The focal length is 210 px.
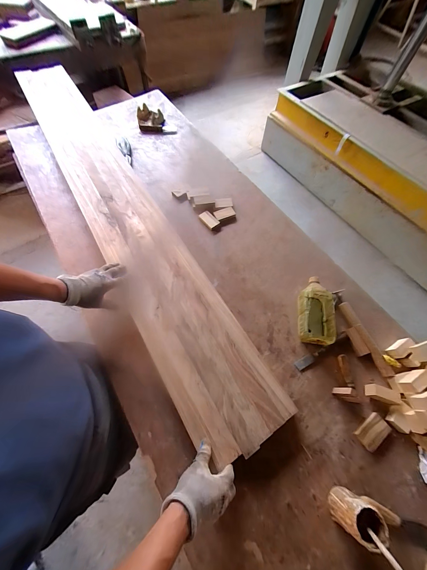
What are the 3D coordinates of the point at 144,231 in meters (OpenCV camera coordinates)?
(-0.249, -0.194, 0.759)

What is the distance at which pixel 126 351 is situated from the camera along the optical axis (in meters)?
0.605

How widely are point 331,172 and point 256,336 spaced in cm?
160.4

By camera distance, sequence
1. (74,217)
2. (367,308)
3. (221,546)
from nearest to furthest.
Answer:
(221,546) → (367,308) → (74,217)

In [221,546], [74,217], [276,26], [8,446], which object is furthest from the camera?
[276,26]

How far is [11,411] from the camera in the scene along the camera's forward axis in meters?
0.209

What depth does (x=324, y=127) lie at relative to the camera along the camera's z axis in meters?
1.479

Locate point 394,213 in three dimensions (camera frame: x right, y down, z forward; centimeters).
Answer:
(127.5, -50.5, 147.6)

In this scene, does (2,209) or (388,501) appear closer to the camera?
(388,501)

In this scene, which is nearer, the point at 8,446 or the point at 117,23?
the point at 8,446

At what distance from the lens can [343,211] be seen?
1.723 meters

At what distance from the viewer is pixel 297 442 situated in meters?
0.529

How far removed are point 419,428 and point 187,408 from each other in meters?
0.561

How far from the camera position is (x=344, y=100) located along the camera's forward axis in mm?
1269

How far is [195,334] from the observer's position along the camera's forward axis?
596 mm

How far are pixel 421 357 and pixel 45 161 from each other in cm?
157.2

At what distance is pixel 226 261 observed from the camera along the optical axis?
2.469ft

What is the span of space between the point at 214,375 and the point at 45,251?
186.9 cm

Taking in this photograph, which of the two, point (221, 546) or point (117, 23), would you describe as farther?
point (117, 23)

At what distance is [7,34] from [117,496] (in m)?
2.902

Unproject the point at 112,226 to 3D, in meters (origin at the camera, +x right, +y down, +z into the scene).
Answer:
(-0.370, -0.215, 0.762)

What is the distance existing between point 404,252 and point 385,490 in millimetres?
1564

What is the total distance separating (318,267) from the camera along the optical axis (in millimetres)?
725
